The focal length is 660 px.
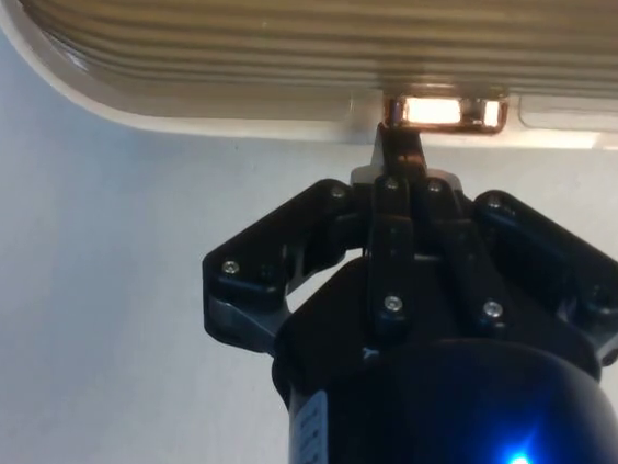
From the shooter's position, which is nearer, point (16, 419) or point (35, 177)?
point (35, 177)

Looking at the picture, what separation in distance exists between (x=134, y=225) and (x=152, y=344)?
0.09 meters

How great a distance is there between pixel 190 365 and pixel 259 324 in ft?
1.16

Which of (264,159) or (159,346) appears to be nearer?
(264,159)

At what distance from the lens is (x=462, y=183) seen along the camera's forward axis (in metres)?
0.45

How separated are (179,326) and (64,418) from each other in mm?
119

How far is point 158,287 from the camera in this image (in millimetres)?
472

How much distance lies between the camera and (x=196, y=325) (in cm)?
48.2

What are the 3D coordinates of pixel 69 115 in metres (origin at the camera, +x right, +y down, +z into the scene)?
(-0.154, -0.074, 0.431)

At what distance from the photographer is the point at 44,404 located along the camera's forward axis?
0.50 m

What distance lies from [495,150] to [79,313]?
12.22 inches

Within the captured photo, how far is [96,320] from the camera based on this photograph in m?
0.48

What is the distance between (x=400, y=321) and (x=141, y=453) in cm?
43.8

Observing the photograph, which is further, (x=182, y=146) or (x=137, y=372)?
(x=137, y=372)

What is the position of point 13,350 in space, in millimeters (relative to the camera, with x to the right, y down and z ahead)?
(-215, 86, 483)

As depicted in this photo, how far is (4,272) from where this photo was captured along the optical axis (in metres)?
0.46

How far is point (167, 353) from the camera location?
488mm

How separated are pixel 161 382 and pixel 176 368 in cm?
1.7

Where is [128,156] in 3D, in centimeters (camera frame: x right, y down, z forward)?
(-11.9, -5.0, 44.2)

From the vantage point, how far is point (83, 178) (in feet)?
1.46

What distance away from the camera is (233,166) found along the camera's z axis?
0.45m
